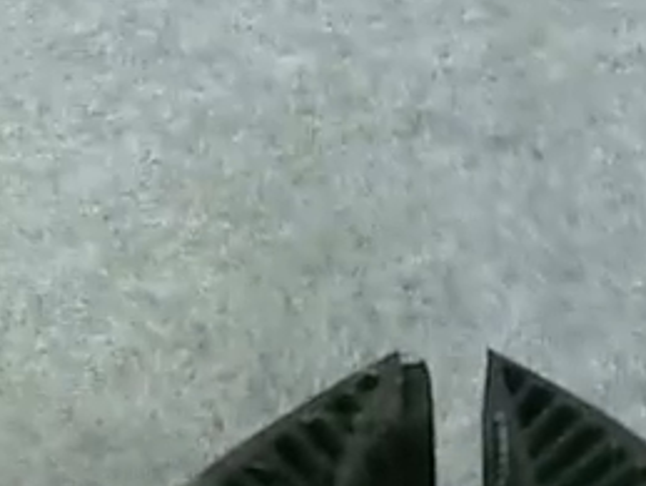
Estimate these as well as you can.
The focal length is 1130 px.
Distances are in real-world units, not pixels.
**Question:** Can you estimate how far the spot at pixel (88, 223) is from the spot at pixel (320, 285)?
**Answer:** The actual distance between the spot at pixel (320, 285) and the spot at pixel (88, 223) is close to 8.5 centimetres.

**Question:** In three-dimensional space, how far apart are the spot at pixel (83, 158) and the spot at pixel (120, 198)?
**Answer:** The straight-line distance between the spot at pixel (83, 158) and the spot at pixel (120, 198) is 2.3 centimetres.

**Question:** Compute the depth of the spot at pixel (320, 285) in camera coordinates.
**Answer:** In camera coordinates, the spot at pixel (320, 285) has a depth of 36.3 centimetres.

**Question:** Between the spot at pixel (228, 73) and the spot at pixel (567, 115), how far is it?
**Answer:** The distance separating the spot at pixel (567, 115) and the spot at pixel (228, 73) is roughly 12.2 centimetres.

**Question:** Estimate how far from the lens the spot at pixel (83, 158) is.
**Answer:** Seen from the camera, the spot at pixel (83, 158) lies at a depth of 40.7 centimetres.

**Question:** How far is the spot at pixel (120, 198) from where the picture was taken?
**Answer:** The image puts the spot at pixel (120, 198) at a depth of 39.6 centimetres.

